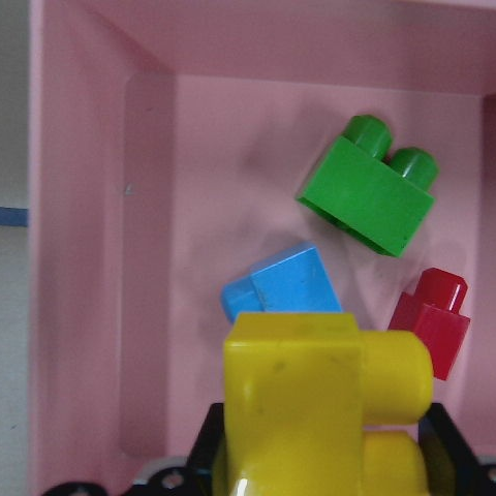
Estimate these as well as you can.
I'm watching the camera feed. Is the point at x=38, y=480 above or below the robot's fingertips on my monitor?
In the picture, the point at x=38, y=480 is below the robot's fingertips.
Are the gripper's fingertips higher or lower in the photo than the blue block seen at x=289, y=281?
In the photo, the gripper's fingertips appear lower than the blue block seen at x=289, y=281.
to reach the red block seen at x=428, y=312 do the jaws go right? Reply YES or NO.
YES
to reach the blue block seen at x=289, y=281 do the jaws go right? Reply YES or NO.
NO
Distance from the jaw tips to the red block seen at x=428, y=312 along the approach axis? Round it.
Roughly 11 cm ahead of the tips.
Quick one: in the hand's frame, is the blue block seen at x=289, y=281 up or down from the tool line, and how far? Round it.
It's 3 cm up in the gripper's frame.
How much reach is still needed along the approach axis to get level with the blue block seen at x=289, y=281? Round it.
The blue block seen at x=289, y=281 is 9 cm ahead.
